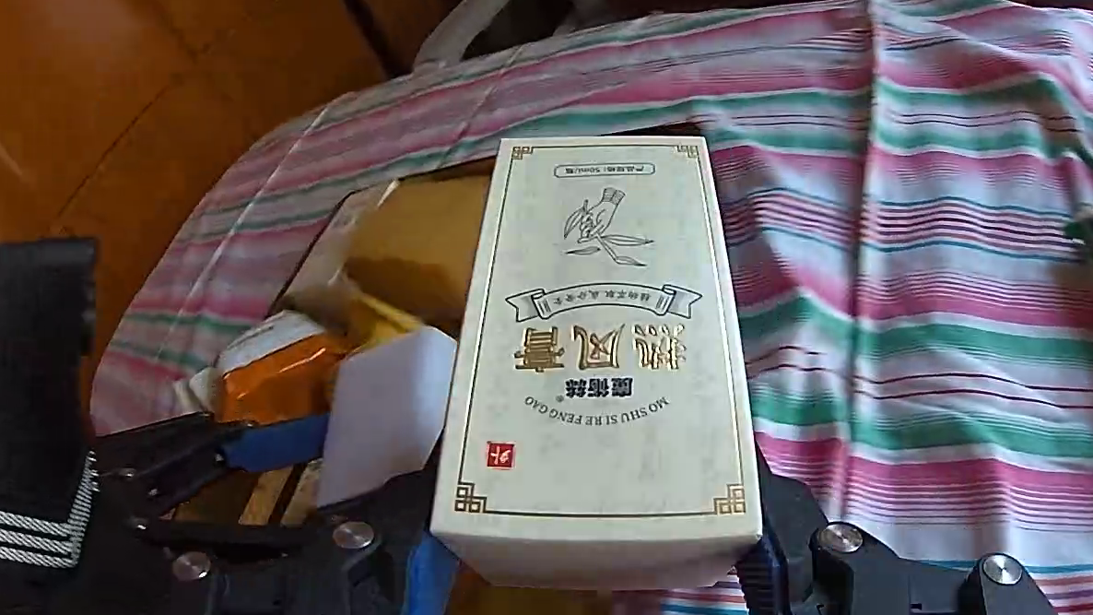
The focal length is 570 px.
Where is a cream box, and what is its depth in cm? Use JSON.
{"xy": [599, 451], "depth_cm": 8.3}
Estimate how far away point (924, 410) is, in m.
0.19
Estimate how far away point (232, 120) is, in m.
0.86
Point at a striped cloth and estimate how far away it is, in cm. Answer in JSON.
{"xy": [957, 388], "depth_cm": 19.0}
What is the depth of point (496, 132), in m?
0.44
